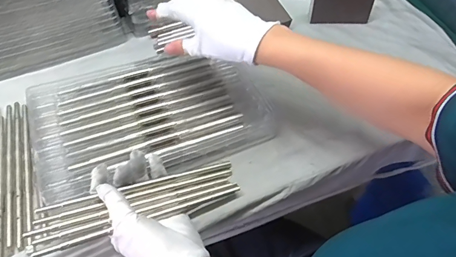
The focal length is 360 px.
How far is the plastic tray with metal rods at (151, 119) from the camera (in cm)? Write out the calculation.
Edge pixels: (34, 164), (270, 106)
Actual size ≈ 31.7 cm
Size in the image = √((270 − 34)² + (164 − 106)²) = 243 px
Depth = focal length × actual size / size in the image = 360 × 31.7 / 243 = 47.0 cm
